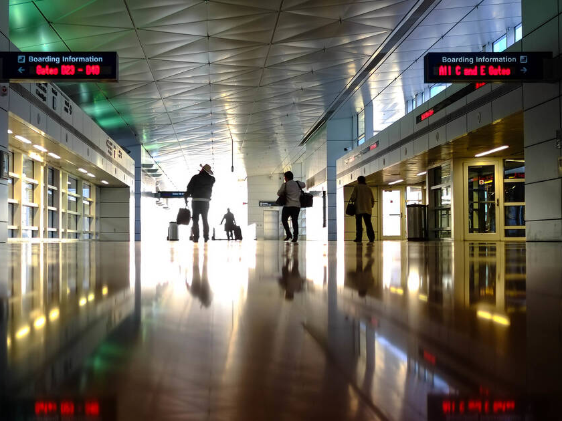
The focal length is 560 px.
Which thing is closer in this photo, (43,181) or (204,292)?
(204,292)

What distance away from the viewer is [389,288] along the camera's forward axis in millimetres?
1936

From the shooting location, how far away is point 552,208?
12.4 metres

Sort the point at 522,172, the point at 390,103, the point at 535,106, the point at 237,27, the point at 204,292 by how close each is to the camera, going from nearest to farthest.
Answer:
the point at 204,292 → the point at 535,106 → the point at 237,27 → the point at 522,172 → the point at 390,103

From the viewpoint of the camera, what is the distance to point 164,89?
21.5 meters

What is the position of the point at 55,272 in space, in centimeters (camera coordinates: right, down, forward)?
(-106, 29, 254)

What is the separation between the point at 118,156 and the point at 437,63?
1933 cm

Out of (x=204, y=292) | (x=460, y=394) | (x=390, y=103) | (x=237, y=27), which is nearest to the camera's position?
(x=460, y=394)

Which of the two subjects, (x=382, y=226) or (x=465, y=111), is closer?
(x=465, y=111)

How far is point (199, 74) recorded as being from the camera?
20029 mm

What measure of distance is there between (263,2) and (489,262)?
11.9m

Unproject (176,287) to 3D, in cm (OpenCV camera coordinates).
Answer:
(-36, 26, 187)

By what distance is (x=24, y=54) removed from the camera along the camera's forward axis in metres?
10.9

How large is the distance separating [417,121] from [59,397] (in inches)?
812

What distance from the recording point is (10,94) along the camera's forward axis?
12672mm

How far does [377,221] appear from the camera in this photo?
3021 centimetres

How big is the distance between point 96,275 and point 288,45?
53.0 ft

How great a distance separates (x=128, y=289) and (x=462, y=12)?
15679mm

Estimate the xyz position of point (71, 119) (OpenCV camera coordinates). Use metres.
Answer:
(-7.11, -3.11, 18.44)

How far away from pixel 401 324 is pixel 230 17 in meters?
15.3

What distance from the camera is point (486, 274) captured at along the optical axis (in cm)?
277

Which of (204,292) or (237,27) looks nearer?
(204,292)

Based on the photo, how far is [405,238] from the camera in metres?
30.0
